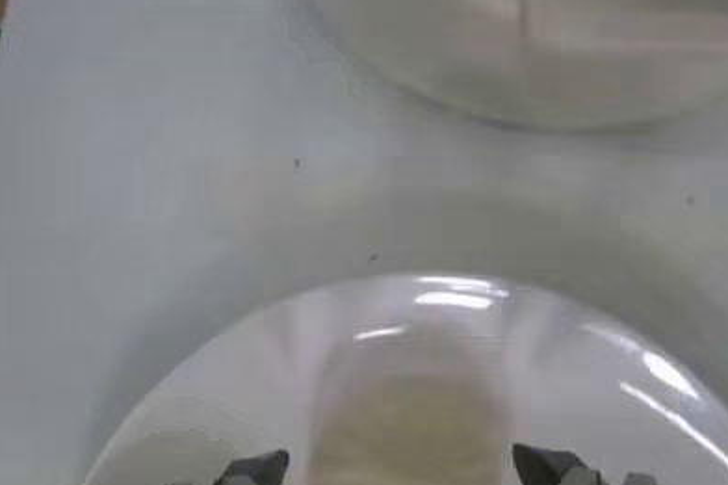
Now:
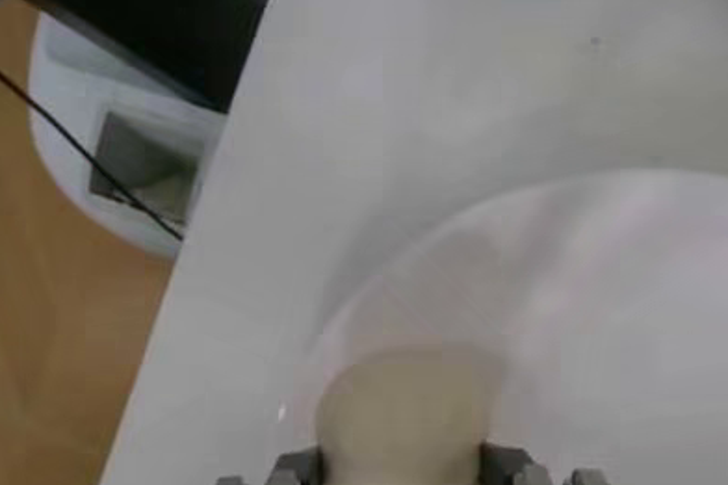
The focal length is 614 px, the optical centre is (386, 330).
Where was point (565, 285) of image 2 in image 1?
[311, 400]
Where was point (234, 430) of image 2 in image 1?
out of view
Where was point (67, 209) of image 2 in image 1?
out of view
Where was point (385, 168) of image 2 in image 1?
[119, 321]
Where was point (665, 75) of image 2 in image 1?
[366, 181]
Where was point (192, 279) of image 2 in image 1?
out of view
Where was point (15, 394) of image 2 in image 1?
out of view
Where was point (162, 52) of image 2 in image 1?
out of view
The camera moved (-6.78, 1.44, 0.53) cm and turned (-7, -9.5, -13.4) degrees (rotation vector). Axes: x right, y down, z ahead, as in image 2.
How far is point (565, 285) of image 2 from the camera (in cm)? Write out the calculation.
Same point in image 1: (311, 400)
Lens distortion: small
Corrected for the turn = (311, 400) rotated by (7, 9.5, 13.4) degrees = (407, 318)
Parallax in x = 407 − 565 = -158 px
Pixels from centre = 407 − 386 = 21 px
Depth = (focal length × move right − pixels from centre × move ahead) / parallax = (614 × (-6.78) − 21 × 0.53) / (-158) = (-4162.92 − 11.13) / (-158) = -4174.05 / (-158) = 26.4 cm
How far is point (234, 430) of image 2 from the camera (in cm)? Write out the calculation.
Same point in image 1: out of view, so can't triangulate
Estimated depth ≈ 29.4 cm
